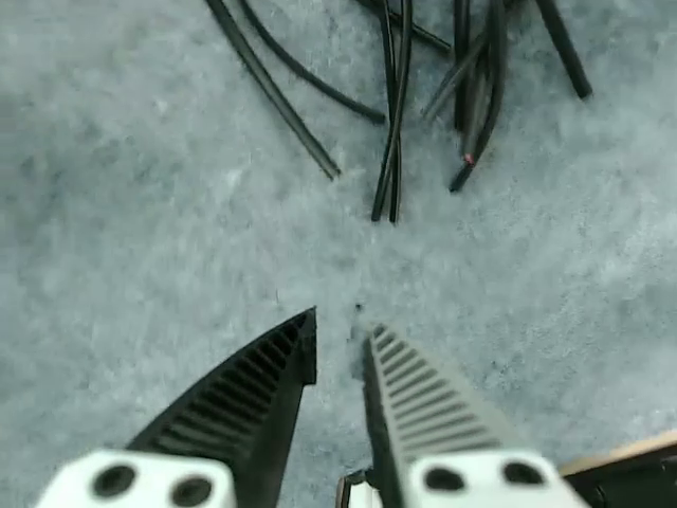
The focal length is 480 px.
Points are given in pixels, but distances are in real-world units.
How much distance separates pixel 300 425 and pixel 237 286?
8.7cm

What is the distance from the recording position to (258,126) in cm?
20.2

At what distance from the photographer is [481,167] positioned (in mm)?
206

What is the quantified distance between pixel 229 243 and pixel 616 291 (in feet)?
0.594

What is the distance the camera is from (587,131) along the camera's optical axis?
0.199m

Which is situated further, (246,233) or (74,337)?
(74,337)

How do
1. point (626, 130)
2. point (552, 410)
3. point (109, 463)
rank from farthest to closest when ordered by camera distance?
1. point (552, 410)
2. point (626, 130)
3. point (109, 463)

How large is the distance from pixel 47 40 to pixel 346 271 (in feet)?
0.516

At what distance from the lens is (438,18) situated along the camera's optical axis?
0.186 metres

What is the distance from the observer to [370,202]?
212 mm

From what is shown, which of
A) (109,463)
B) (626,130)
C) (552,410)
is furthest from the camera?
(552,410)

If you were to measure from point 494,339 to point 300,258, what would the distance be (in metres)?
0.103

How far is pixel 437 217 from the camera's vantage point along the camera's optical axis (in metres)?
0.214

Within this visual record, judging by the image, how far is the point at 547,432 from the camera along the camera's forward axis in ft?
0.832

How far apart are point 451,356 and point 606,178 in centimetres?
10.7

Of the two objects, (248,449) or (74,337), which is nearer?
(248,449)

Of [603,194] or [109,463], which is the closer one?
[109,463]

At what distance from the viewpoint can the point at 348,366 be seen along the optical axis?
24.4 cm

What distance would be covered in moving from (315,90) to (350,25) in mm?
28

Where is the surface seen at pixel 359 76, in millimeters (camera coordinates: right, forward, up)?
(8, 194, 71)

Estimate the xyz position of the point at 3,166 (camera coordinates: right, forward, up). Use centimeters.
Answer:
(-14.8, 21.2, 3.8)

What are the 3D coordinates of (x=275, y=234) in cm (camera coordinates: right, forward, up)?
(-2.9, 21.9, 0.9)

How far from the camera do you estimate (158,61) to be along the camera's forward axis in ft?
0.639
